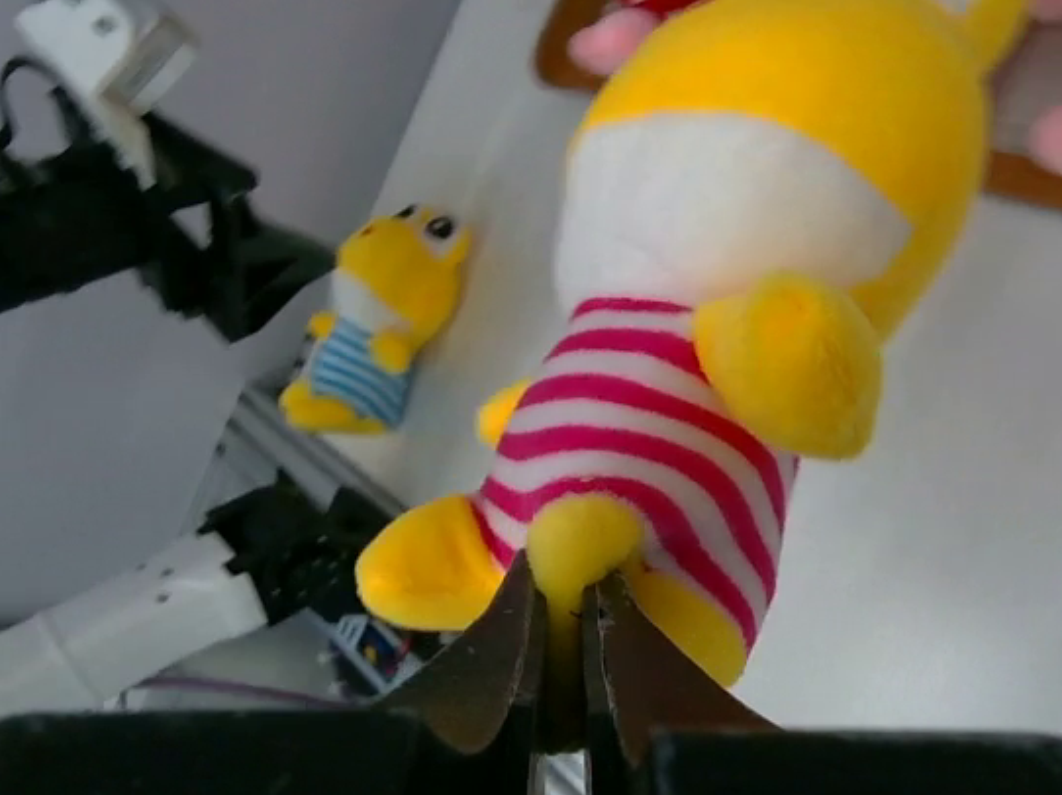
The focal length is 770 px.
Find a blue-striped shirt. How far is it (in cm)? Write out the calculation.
Pixel: (343, 373)
Edge pixels: (314, 347), (407, 394)
Apparent size = √((407 - 314)² + (394 - 347)²) = 104 px
True size ≈ 8.0 cm
Distance from the camera = focal length × true size / apparent size = 770 × 8.0 / 104 = 59.2 cm
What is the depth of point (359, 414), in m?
0.59
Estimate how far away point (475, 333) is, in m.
0.61
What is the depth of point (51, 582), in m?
0.74
